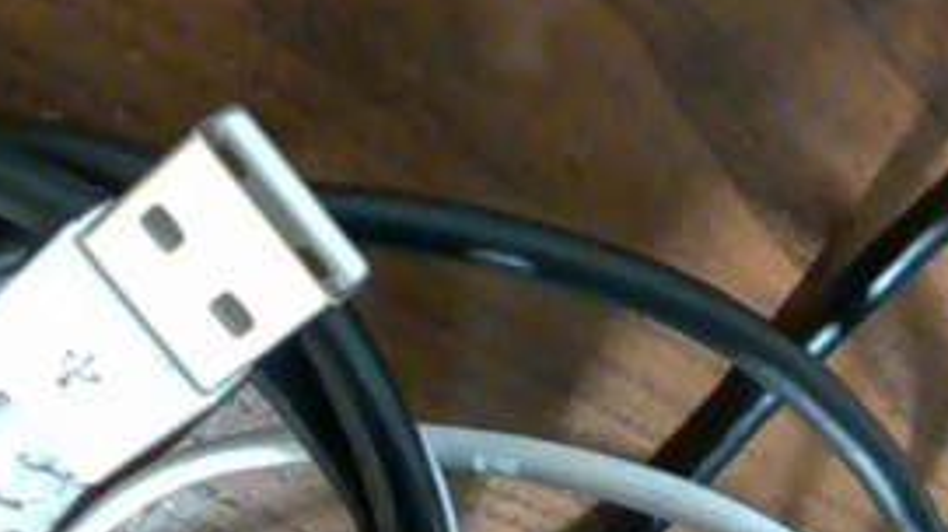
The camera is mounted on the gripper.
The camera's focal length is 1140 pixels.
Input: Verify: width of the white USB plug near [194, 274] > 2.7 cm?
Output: nope
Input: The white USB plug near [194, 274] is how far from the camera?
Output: about 6.7 cm
